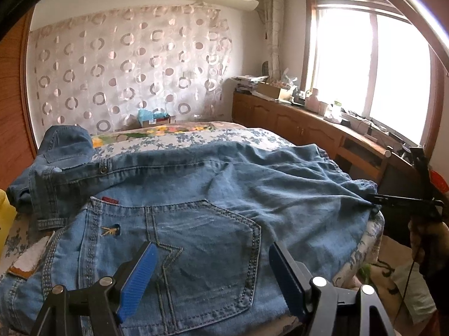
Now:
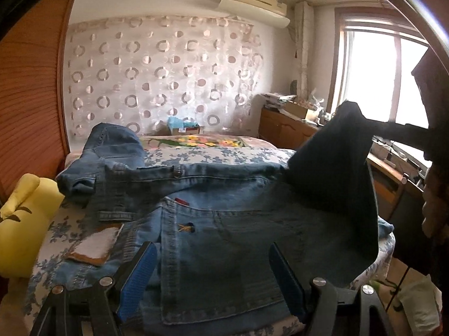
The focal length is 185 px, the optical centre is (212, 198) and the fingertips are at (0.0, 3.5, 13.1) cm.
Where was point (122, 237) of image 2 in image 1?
[48, 246]
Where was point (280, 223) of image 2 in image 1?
[228, 215]
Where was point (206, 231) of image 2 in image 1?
[133, 233]
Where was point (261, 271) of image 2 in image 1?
[196, 280]
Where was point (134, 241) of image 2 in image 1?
[54, 251]
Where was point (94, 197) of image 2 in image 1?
[33, 206]
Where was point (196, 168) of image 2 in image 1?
[126, 159]
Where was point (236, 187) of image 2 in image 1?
[179, 175]
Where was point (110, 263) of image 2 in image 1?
[34, 276]
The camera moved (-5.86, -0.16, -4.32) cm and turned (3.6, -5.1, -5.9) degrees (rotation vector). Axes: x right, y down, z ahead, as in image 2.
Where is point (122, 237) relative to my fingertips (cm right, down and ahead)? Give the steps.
Same point in image 1: (48, 246)
Lens distortion: too large to triangulate
Estimated depth ≈ 17.8 cm
Right of the camera ≈ -9.7 cm
Down from the camera ≈ 4.1 cm
Offset = (right, down, depth) − fingertips = (-9.7, 4.1, 17.8) − (0.0, 3.5, 13.1) = (-9.7, 0.6, 4.7) cm
Would the fingertips close on that exact spot? no
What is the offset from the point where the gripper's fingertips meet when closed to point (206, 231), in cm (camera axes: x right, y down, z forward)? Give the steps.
Same point in image 1: (133, 233)
Lens distortion: too large to triangulate
Estimated depth ≈ 21.3 cm
Right of the camera = (x − centre x) × depth / focal length = (206 − 212) × 21.3 / 185 = -0.7 cm
Down from the camera = (y − centre y) × depth / focal length = (231 − 198) × 21.3 / 185 = 3.8 cm
Offset = (right, down, depth) − fingertips = (-0.7, 3.8, 21.3) − (0.0, 3.5, 13.1) = (-0.7, 0.3, 8.2) cm
Would the fingertips close on that exact spot? no
